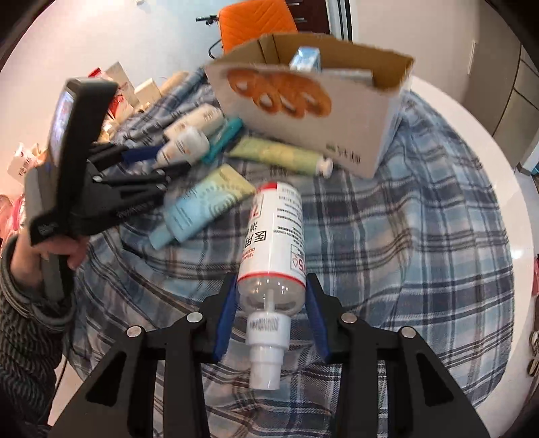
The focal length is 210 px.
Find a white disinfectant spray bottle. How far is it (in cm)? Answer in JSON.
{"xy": [272, 268], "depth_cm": 9.9}
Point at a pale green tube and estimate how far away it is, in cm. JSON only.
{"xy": [294, 158], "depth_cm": 18.2}
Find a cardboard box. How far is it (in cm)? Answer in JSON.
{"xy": [349, 120], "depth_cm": 14.1}
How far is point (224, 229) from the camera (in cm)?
18.2
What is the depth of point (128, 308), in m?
0.15
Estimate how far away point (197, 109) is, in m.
0.25
